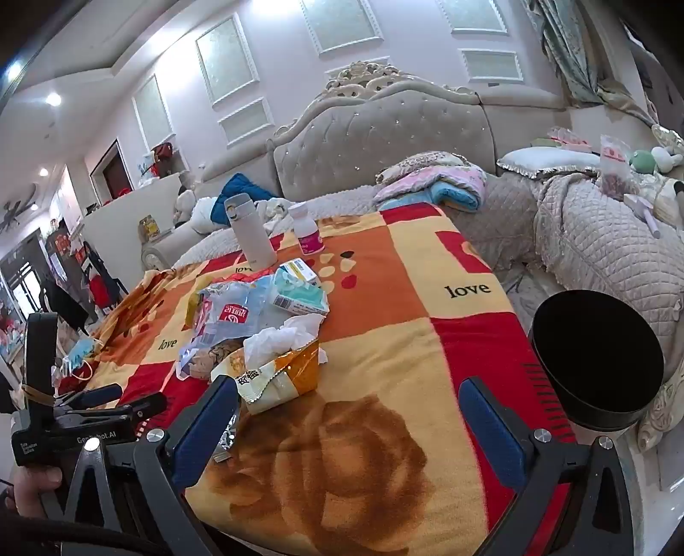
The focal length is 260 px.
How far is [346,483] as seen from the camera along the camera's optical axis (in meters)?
0.163

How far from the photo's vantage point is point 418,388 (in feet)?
0.693

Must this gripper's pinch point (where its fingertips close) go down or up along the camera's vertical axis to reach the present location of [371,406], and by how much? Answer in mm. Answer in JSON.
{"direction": "down", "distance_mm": 51}

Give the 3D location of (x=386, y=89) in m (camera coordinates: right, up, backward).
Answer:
(0.279, 1.407, -1.293)

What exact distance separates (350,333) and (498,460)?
0.786ft

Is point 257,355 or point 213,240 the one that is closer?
point 257,355

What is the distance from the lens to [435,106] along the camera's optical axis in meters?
1.222

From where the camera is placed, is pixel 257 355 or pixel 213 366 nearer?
pixel 257 355

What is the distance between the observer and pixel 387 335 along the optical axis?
10.82 inches

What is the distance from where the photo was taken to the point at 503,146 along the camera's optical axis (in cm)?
127.9

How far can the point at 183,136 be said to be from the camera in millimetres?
1726

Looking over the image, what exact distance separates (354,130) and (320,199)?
509 mm

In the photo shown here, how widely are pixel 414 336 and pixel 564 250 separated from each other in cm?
97.3

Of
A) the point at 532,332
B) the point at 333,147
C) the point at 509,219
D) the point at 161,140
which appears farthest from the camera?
the point at 161,140

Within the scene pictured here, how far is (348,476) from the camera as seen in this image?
0.548 ft

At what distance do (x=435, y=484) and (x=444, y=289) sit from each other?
234 mm

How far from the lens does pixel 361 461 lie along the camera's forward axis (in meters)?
0.175

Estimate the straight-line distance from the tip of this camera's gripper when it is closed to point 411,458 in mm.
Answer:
98

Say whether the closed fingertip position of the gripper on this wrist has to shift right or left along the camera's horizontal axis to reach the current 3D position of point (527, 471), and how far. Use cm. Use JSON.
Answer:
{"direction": "right", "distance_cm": 5.1}

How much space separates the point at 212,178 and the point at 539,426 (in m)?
2.433

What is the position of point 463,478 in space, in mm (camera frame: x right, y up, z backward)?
(82, -120, -138)

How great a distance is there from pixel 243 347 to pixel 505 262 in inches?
47.85

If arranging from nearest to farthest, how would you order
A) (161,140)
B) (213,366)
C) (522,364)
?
(522,364), (213,366), (161,140)

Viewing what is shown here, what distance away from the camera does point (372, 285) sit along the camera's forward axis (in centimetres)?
36.8

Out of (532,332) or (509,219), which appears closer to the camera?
(532,332)

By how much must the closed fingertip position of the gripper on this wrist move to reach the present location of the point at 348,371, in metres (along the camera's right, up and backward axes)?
(0.004, -0.030, -0.125)

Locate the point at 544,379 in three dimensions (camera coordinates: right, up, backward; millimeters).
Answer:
(180, -68, -179)
